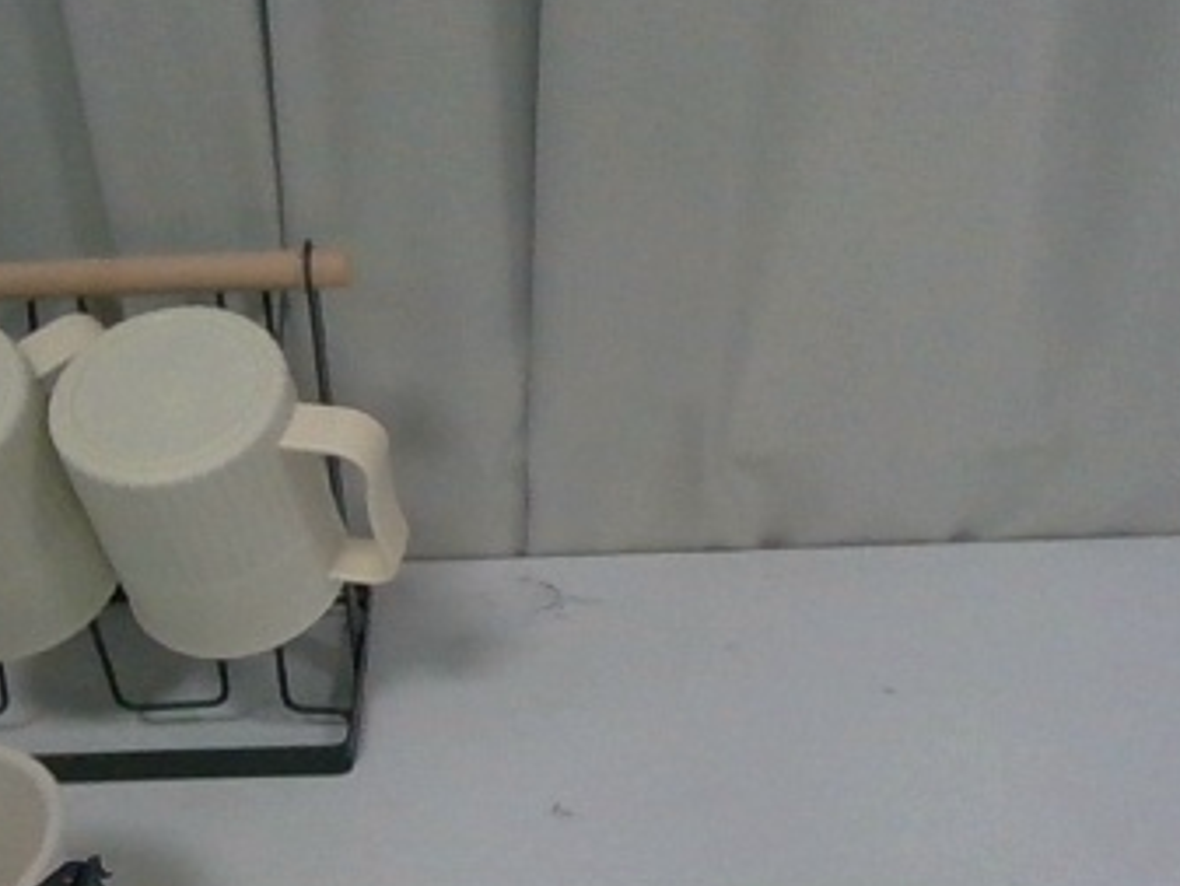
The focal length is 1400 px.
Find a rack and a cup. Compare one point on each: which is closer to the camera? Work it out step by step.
Rack: at (302, 733), depth: about 52.4 cm
Cup: at (194, 450), depth: about 41.1 cm
Compare the depths: 41.1 < 52.4
Closer to the camera: cup
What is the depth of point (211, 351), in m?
0.43
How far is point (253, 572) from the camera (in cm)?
44.6
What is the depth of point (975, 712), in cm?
53.5
